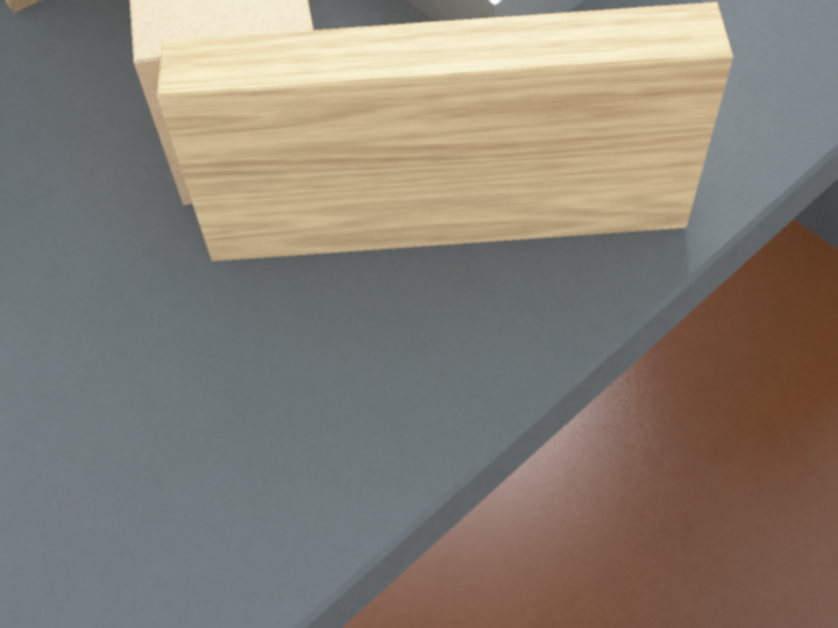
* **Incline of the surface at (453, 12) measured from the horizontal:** 90°
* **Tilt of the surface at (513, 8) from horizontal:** 90°
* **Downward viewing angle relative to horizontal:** 58°
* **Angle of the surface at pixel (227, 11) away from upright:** 90°
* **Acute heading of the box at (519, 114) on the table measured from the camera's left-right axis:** 3°
